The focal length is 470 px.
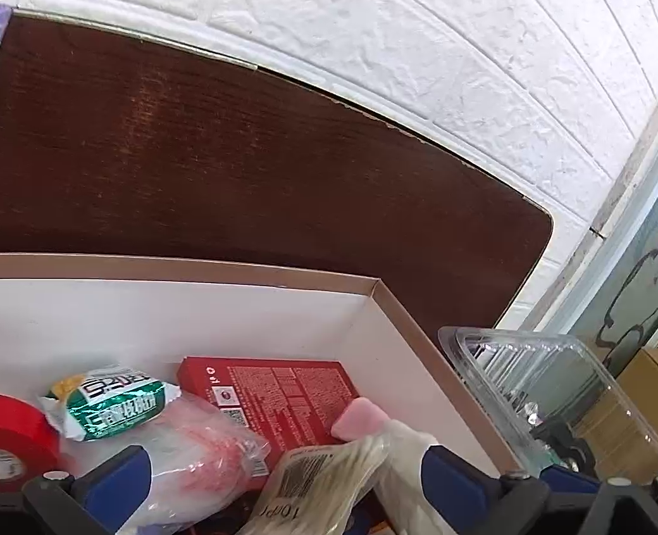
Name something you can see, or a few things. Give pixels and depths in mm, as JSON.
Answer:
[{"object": "dark brown board", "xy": [228, 161], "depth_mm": 249}, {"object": "open box", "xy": [140, 269], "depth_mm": 243}, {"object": "red flat packet", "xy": [279, 396], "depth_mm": 304}]

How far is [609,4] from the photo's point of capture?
376 millimetres

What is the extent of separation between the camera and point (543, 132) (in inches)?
17.21

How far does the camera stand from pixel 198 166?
0.793ft

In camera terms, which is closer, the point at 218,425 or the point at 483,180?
the point at 218,425

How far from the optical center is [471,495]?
0.10 meters

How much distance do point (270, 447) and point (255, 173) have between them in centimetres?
16.1

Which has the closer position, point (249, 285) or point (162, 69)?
point (162, 69)

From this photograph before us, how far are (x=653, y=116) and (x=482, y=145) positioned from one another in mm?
380

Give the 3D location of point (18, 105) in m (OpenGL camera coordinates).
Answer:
(-0.138, 0.081, -0.173)

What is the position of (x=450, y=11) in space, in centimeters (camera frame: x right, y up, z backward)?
(9.2, 19.1, -30.4)

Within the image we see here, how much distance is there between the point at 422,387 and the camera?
0.30 meters

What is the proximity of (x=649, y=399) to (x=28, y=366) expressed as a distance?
1.35 meters

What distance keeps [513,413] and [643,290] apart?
86.6cm

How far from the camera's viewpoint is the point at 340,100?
26.3 cm

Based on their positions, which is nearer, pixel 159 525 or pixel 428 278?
pixel 159 525

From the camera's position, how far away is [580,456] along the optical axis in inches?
14.45

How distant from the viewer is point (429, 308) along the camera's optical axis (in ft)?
1.36
